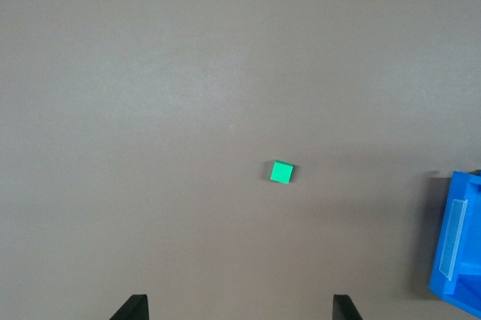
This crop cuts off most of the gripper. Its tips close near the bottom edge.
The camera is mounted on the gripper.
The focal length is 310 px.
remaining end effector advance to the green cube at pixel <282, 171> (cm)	42.3
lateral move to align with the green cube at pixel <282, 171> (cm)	right by 4.9
